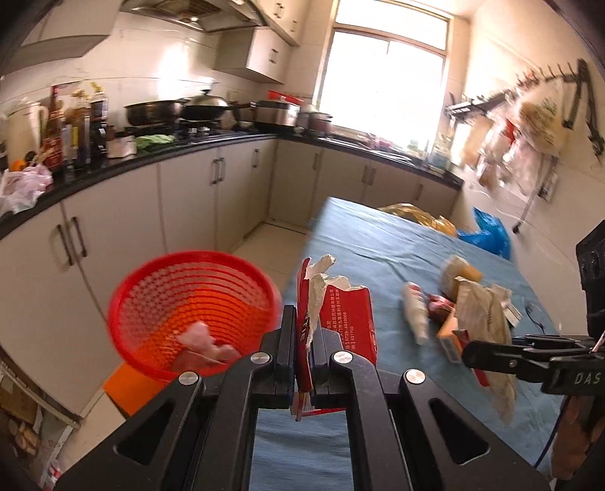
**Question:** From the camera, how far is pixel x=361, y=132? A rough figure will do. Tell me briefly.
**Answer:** Pixel x=361, y=132 has a depth from the camera of 6 ft.

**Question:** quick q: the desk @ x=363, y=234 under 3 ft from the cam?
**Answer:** yes

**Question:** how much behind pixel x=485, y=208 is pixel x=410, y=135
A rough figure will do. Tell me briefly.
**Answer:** The camera's distance to pixel x=410, y=135 is greater than its distance to pixel x=485, y=208 by 3 ft.

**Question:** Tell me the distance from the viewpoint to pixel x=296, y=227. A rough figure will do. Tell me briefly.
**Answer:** Seen from the camera, pixel x=296, y=227 lies at a depth of 6 ft.

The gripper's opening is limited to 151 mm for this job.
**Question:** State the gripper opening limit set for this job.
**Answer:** 151 mm

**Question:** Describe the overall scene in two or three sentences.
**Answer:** This is a kitchen with pale cabinets and a dark countertop running around the walls towards a bright window. Pans and bottles stand on the counter, and bags hang from a rack on the right-hand wall. In the foreground, a dark gripper is near a blue-covered table with assorted items on it.

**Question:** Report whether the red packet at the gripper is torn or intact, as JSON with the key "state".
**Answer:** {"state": "torn"}

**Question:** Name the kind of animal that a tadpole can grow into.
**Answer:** A tadpole can grow into a frog or a toad.

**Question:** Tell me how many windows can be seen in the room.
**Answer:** There is one window.

